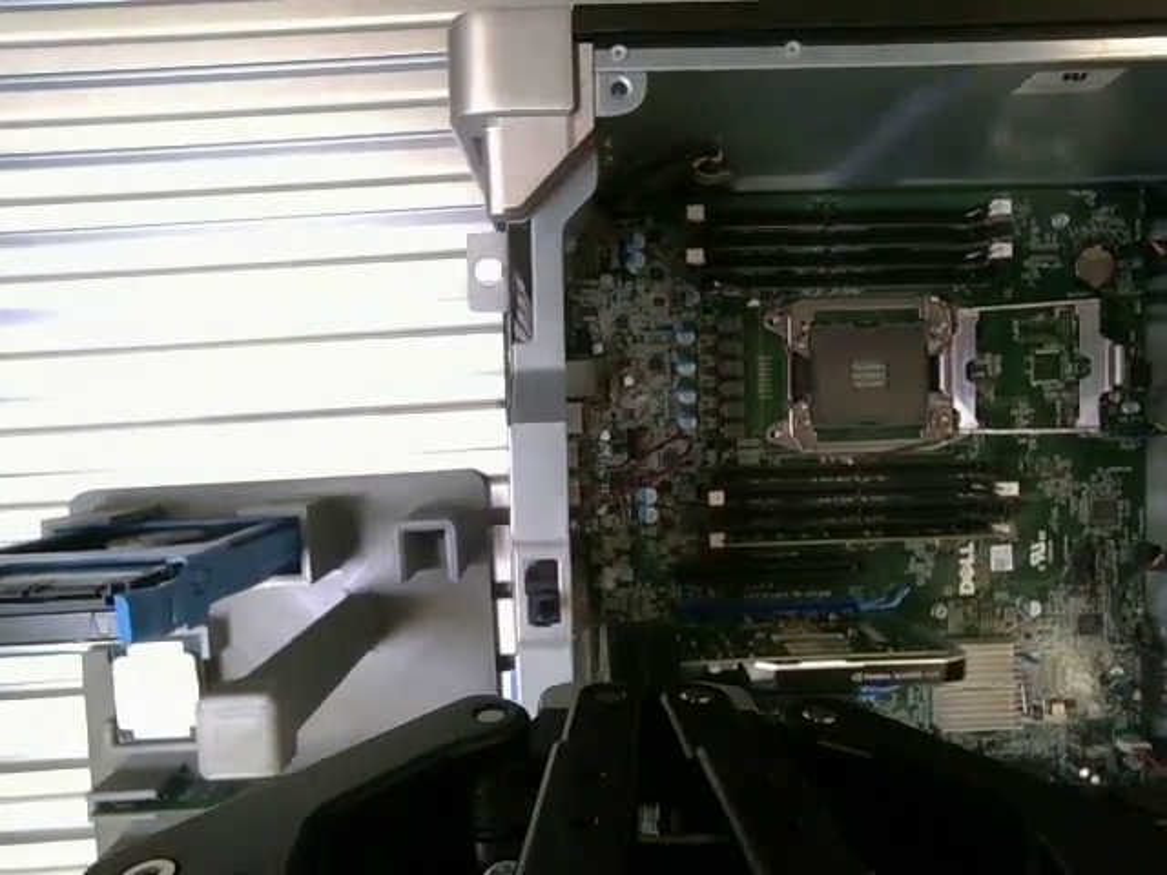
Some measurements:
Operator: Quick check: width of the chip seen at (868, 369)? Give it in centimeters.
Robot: ~5.8 cm.
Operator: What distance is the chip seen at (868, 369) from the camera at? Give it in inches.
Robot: ~14.0 in.
